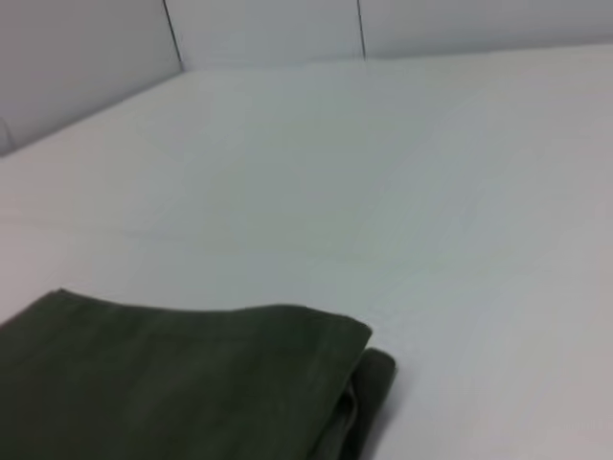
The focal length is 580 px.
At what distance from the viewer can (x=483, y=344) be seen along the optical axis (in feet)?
1.01

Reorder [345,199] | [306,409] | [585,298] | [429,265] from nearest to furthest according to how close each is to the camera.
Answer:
[306,409] < [585,298] < [429,265] < [345,199]

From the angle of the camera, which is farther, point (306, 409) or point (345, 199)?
point (345, 199)

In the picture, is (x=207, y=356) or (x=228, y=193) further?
(x=228, y=193)

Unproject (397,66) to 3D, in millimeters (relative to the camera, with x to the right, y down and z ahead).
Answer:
(133, -257, 906)

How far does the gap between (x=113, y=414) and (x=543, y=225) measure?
29.9 centimetres

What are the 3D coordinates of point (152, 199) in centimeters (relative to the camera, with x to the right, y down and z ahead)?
(-16.4, -3.3, 59.6)

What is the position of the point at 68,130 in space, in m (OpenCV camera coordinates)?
(-0.390, -0.161, 0.935)

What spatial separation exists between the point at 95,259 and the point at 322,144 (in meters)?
0.28

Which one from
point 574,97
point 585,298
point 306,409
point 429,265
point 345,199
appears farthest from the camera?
point 574,97

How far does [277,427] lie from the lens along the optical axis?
0.27 m

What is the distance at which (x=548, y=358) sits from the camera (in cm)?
28.9

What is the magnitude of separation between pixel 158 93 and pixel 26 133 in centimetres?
24.7

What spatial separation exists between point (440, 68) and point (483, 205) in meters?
0.46

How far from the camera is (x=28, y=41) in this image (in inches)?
34.89

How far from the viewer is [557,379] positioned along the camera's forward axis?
27.5 cm

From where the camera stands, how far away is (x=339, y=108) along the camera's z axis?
764 mm

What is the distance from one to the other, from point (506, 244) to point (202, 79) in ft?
2.75

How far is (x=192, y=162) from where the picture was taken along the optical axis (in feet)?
2.23

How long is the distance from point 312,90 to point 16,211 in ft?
1.45

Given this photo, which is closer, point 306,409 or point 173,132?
point 306,409

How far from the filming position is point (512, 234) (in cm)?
40.2

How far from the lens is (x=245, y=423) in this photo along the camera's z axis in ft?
0.91
